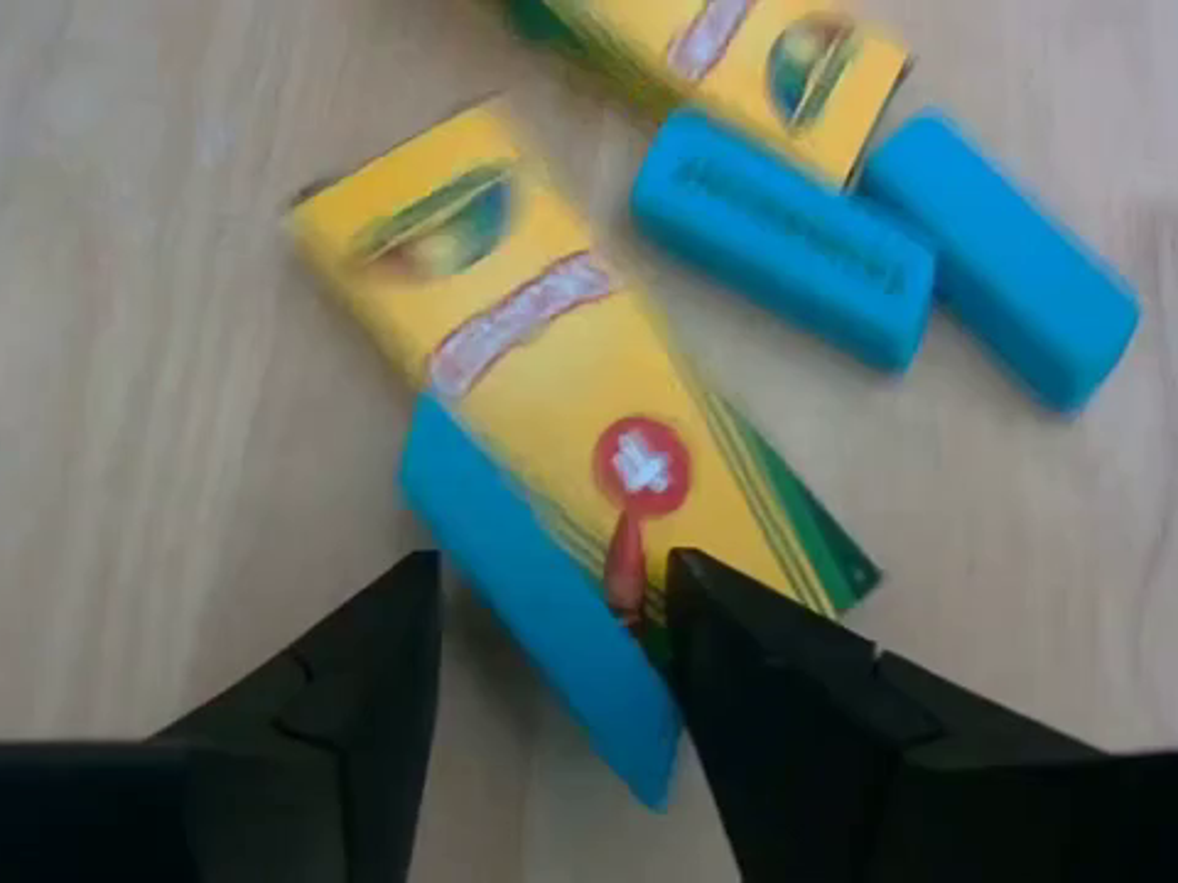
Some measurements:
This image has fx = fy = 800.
Prompt: To bring the light-blue block at pixel x=538, y=589 to the blue eraser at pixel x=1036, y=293, should the robot move it toward the left or the right side of the image?
Response: right

Prompt: in the photo, does the blue eraser have to go down or up to get to the light-blue block at pixel x=538, y=589?
Response: down

Prompt: To get the yellow crayon box at pixel x=447, y=241 over to the blue eraser, would it have to go right or left in the image?
Response: right

Prompt: In the image, is the light-blue block at pixel x=538, y=589 down or up with respect to the yellow crayon box at pixel x=447, y=241?
Response: down

